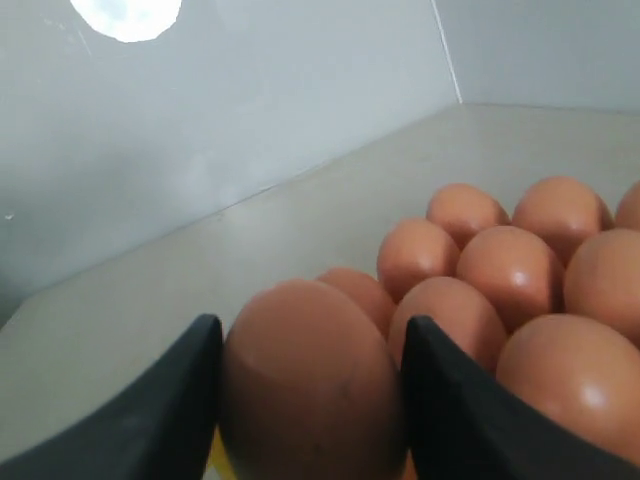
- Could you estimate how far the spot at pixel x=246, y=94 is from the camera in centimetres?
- In this image, the depth of the spot at pixel x=246, y=94 is roughly 68.2 centimetres.
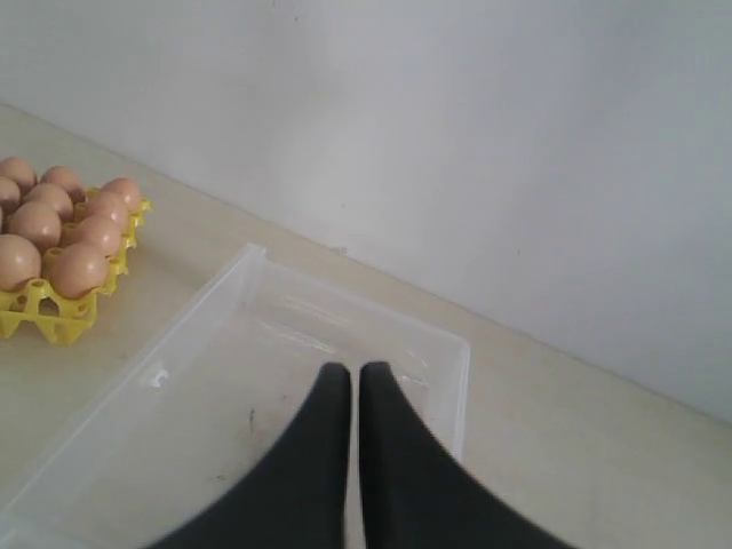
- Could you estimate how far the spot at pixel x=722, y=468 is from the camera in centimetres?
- In this image, the depth of the spot at pixel x=722, y=468 is roughly 59.2 centimetres.
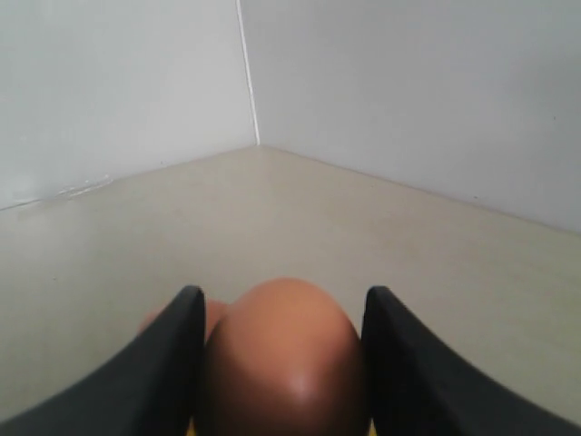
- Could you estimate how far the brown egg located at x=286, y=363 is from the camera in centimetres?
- In this image, the depth of the brown egg located at x=286, y=363 is roughly 9.3 centimetres.
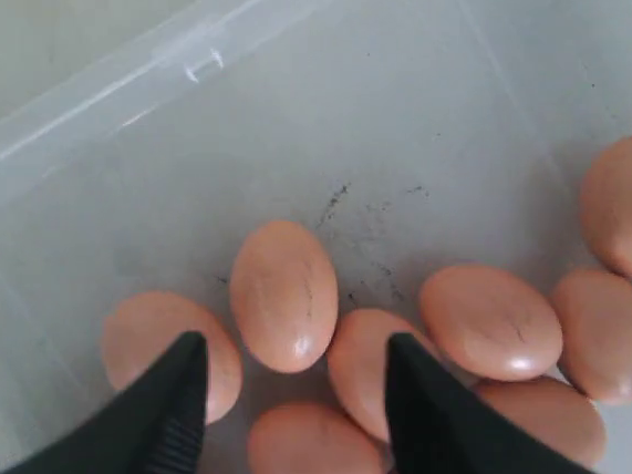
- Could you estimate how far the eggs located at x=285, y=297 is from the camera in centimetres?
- In this image, the depth of the eggs located at x=285, y=297 is roughly 19.6 centimetres.
